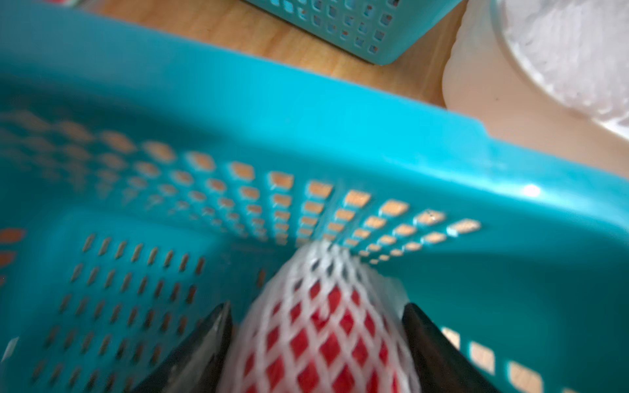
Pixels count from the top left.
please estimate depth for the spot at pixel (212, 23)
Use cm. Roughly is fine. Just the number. 16
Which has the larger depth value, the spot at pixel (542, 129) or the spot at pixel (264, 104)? spot at pixel (542, 129)
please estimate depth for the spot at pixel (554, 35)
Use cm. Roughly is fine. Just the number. 10
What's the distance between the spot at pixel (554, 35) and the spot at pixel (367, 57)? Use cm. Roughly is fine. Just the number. 10
